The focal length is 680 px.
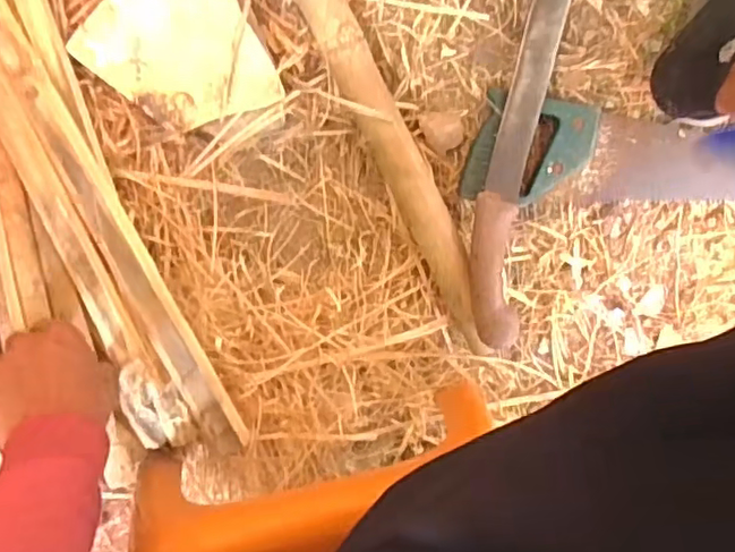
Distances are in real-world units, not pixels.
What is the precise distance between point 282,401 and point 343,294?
0.113 metres

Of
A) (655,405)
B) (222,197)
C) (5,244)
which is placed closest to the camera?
(655,405)

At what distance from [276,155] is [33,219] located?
0.206 m

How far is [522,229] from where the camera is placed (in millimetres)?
647

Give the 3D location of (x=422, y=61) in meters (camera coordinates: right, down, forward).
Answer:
(0.051, -0.196, 0.613)

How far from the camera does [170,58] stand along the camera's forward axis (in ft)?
1.898

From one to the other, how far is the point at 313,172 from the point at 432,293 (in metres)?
0.160

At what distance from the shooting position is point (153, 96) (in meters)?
0.583

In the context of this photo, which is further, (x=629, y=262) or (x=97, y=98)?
(x=629, y=262)

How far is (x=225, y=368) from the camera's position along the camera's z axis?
0.594 meters

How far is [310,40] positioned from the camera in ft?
1.954

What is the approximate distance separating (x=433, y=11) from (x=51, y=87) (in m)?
0.327

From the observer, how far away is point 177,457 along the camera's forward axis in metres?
0.595

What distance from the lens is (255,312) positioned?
613 mm

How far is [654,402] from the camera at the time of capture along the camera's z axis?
1.093ft

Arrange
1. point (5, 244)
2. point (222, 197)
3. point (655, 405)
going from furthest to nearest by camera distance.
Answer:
point (222, 197) → point (5, 244) → point (655, 405)

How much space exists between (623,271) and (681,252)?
0.197 ft

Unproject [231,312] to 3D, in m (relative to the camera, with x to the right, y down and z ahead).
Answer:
(-0.120, 0.032, 0.619)

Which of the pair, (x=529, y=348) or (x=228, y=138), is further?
(x=529, y=348)

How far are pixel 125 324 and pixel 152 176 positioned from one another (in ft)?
0.418

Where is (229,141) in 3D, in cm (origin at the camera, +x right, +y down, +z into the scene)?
(-11.9, -11.8, 59.8)

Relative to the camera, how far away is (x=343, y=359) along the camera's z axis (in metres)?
0.631

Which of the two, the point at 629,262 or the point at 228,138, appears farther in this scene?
the point at 629,262
